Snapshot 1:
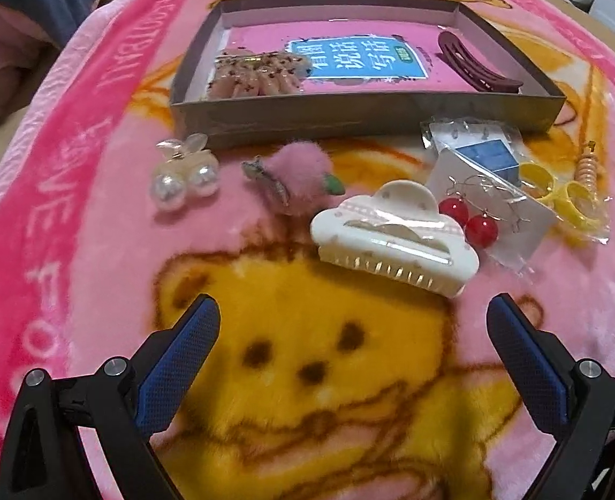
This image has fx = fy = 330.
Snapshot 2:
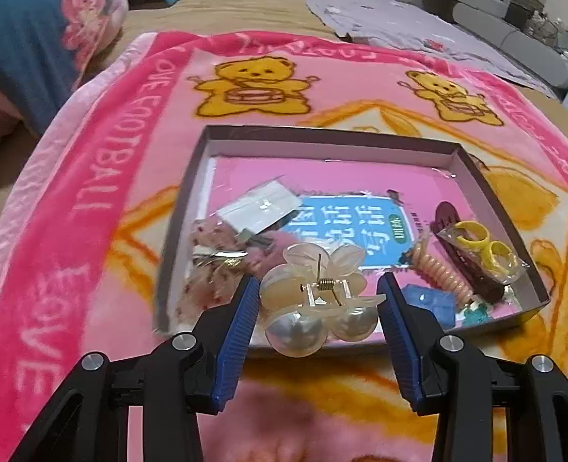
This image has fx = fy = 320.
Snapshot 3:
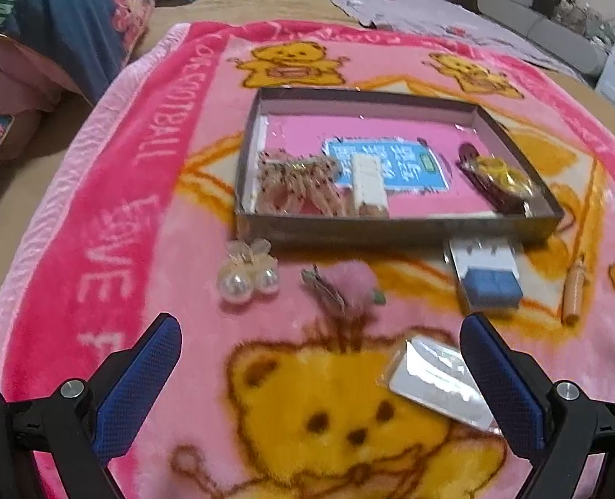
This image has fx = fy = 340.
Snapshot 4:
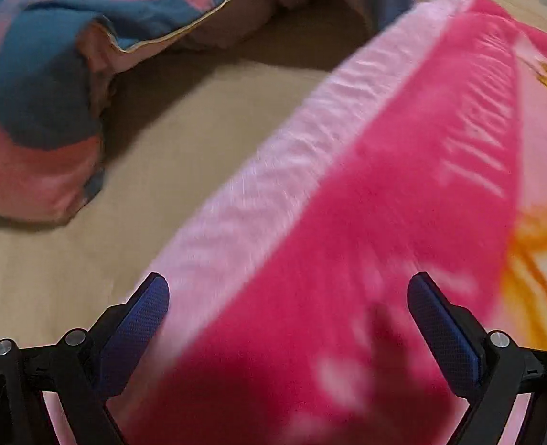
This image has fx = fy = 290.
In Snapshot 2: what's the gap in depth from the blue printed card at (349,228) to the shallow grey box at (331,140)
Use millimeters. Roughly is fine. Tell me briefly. 55 millimetres more distance.
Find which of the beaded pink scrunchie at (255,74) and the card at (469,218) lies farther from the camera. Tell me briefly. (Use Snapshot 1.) That's the beaded pink scrunchie.
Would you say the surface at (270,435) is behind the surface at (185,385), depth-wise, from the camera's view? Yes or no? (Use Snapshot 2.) yes
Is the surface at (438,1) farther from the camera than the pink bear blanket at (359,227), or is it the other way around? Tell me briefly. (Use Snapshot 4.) the surface at (438,1)
